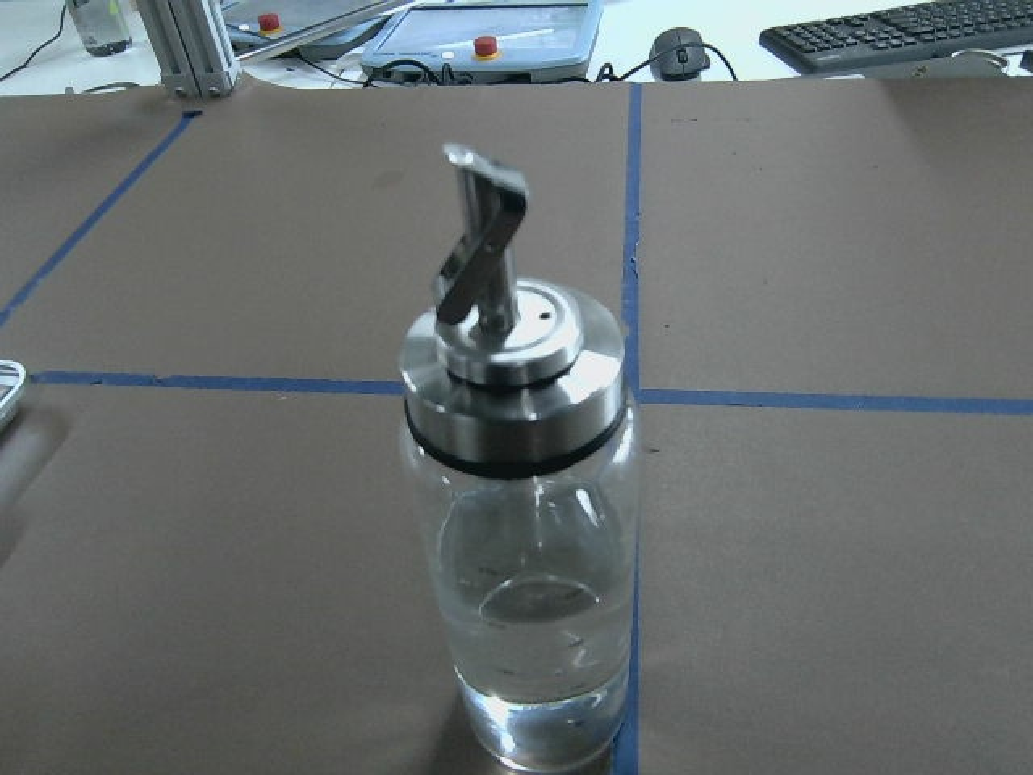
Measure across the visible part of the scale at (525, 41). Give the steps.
Actual size: about 30.0 cm
Opposite edges: (366, 45), (594, 39)
Size in the image = sqrt((594 - 366)^2 + (45 - 39)^2) = 228 px
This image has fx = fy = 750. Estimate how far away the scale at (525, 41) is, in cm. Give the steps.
Distance = focal length * actual size / size in the image = 750 * 30.0 / 228 = 98.7 cm
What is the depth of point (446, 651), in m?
0.291
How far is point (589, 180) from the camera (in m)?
0.552
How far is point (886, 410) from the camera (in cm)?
36.9
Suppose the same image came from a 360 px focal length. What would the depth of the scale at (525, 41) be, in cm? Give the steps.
Distance = focal length * actual size / size in the image = 360 * 30.0 / 228 = 47.4 cm
